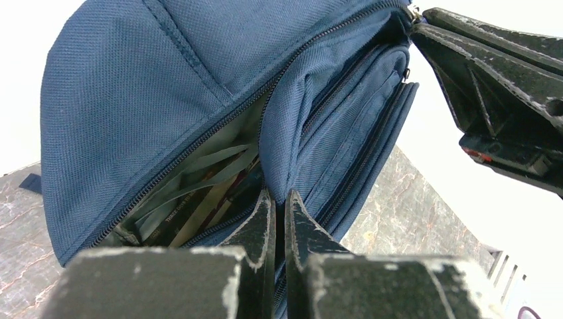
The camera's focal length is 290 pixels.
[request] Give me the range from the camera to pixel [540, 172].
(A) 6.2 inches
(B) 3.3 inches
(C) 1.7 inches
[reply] A
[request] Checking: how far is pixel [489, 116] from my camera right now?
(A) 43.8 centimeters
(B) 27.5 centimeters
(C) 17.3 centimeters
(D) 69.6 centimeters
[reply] C
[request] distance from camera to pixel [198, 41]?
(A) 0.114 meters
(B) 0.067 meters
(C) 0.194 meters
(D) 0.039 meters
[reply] A
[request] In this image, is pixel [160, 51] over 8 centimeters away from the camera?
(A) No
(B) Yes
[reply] B
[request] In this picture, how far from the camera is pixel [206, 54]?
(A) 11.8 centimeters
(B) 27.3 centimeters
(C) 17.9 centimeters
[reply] A
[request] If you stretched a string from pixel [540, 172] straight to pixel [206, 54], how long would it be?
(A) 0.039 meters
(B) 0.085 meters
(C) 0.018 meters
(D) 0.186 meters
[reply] D
